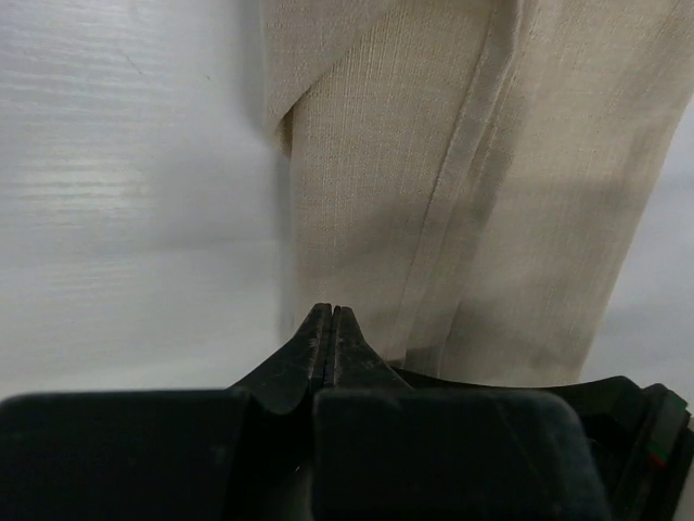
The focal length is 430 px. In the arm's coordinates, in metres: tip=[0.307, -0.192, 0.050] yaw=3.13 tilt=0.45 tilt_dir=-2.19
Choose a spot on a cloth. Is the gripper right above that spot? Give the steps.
Cloth: at (475, 143)
Where the gripper would land: (315, 268)
Offset right in the picture ~ 0.067 m
Offset up in the picture ~ 0.046 m
Picture right, in the arm's axes = (cos(yaw), sin(yaw)) = (cos(3.13), sin(3.13)) = (-1.000, 0.012)
Picture up, in the arm's axes = (-sin(yaw), cos(yaw)) = (-0.012, -1.000)
Move = offset right * picture right + offset up * picture up = 0.067 * (-1.000, 0.012) + 0.046 * (-0.012, -1.000) = (-0.068, -0.045) m
New position = tip + move = (0.307, -0.192) + (-0.068, -0.045) = (0.239, -0.237) m
Length of the move = sqrt((-0.068)**2 + (-0.045)**2) = 0.082 m
Lined up (within 0.02 m)? 0.082 >= 0.02, so no
